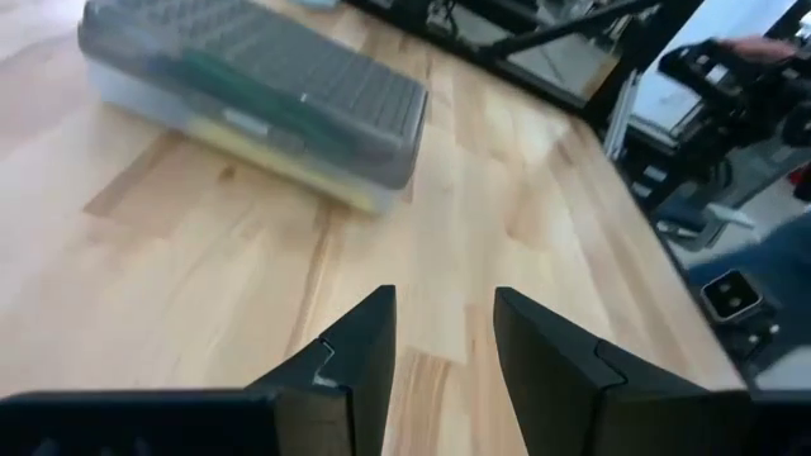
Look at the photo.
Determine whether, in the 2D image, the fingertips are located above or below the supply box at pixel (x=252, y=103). Below.
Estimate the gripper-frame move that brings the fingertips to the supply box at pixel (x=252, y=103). Left by 10.3 cm, up by 4.5 cm, forward by 15.5 cm.
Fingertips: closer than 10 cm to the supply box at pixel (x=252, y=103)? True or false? False.
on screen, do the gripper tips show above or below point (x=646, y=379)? Above.
